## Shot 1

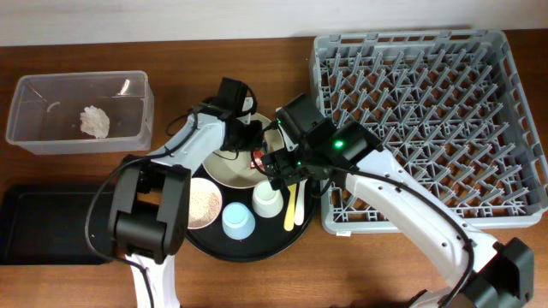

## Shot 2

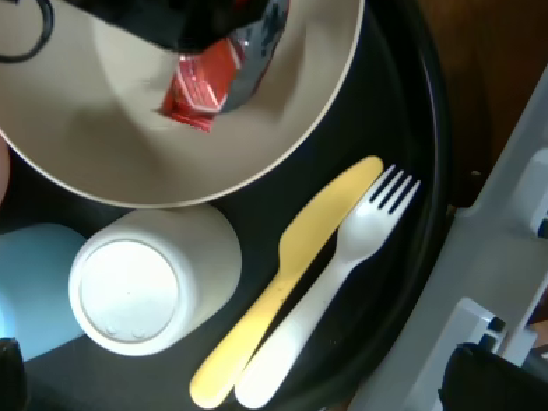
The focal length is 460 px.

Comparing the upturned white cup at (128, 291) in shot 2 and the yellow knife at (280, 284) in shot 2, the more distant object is the yellow knife.
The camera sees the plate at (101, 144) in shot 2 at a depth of 26 centimeters.
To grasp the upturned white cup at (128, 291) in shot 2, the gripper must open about 6 centimeters.
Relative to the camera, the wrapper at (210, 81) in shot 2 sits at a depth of 21 centimeters.
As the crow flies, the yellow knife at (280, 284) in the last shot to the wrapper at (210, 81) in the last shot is 12 centimeters.
